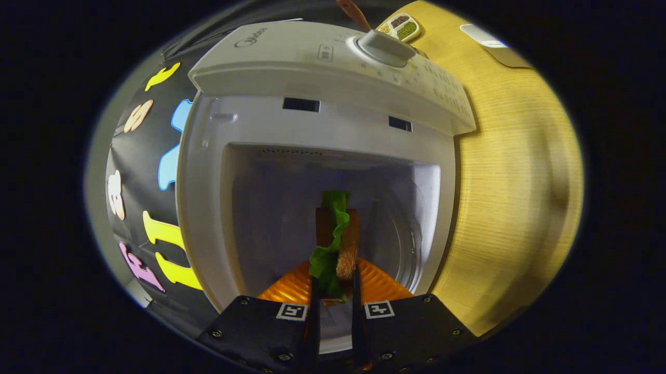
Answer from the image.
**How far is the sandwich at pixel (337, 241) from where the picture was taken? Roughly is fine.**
approx. 0.11m

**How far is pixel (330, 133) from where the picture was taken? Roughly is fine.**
approx. 0.09m

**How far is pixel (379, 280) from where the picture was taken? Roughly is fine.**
approx. 0.09m

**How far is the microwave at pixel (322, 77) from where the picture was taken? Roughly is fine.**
approx. 0.07m

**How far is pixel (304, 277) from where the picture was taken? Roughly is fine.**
approx. 0.10m

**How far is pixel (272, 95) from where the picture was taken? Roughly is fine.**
approx. 0.08m

